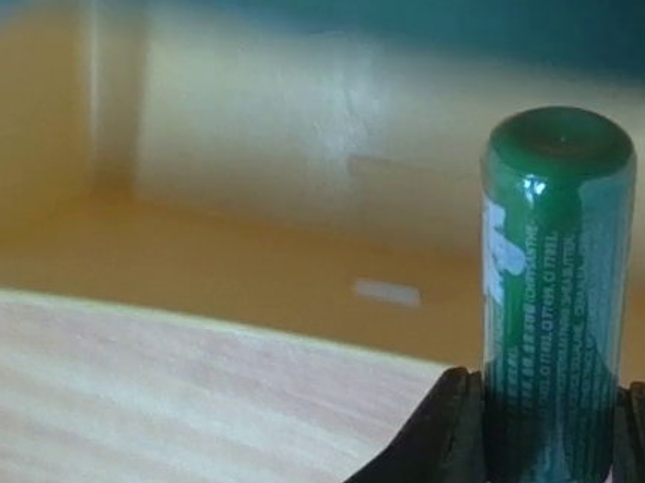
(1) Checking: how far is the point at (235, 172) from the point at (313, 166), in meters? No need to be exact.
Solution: 0.02 m
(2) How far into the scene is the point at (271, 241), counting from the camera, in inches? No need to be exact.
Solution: 10 in
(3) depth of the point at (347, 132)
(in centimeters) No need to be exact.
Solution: 25 cm
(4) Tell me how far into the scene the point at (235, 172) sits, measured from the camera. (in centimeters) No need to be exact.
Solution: 26 cm
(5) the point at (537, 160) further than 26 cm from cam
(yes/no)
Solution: no
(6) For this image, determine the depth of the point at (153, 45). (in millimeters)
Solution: 262 mm
